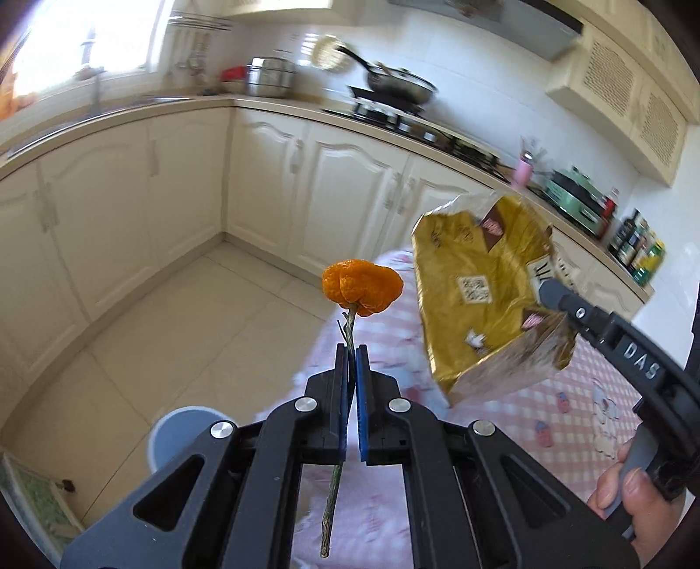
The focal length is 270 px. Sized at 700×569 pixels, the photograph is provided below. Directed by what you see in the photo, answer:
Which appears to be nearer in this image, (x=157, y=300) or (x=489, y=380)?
(x=489, y=380)

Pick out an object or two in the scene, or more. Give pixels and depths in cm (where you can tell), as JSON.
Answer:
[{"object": "thin green stem", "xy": [335, 490]}, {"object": "tiled floor", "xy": [175, 328], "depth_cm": 90.5}, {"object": "orange peel", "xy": [362, 287], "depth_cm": 12.3}, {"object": "light blue bin", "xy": [180, 431], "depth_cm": 50.2}]

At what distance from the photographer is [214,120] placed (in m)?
0.867

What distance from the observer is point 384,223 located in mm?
990

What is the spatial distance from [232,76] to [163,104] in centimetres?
83.3

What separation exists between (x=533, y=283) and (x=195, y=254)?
139.3 centimetres

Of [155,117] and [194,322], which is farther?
[194,322]

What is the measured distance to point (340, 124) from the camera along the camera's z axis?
2.738 feet

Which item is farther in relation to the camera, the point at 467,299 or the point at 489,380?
the point at 467,299

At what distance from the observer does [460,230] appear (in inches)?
6.90

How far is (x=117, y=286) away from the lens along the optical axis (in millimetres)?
778

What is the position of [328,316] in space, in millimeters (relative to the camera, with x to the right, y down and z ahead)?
(-95, 138, 1196)

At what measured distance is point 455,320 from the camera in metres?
0.144

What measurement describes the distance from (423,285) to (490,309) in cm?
4.4

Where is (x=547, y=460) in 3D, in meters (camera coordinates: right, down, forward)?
(0.181, 0.161, 0.158)

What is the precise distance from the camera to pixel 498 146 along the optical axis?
1.103m

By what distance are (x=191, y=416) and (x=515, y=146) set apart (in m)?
1.681

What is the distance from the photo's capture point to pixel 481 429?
0.065 m
